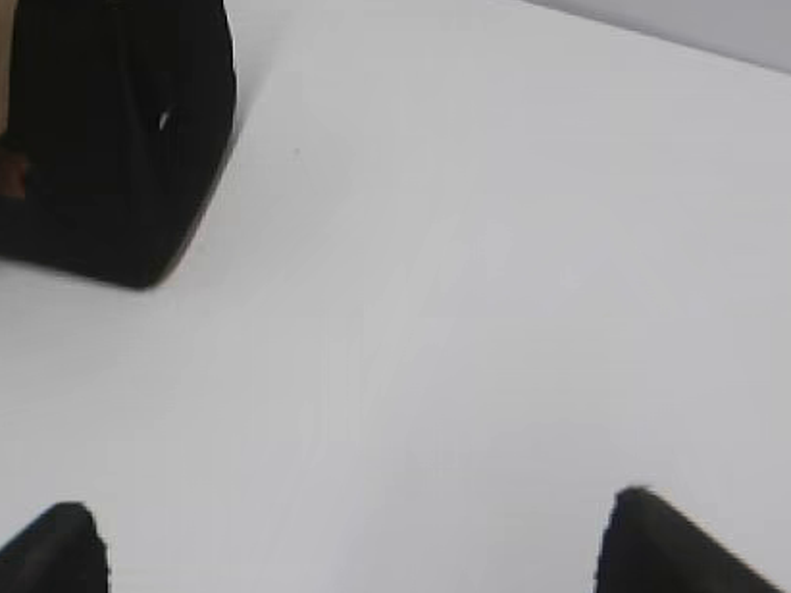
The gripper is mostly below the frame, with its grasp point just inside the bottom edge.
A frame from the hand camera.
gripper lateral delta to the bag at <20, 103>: Left by 15 centimetres
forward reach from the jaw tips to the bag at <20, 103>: 36 centimetres
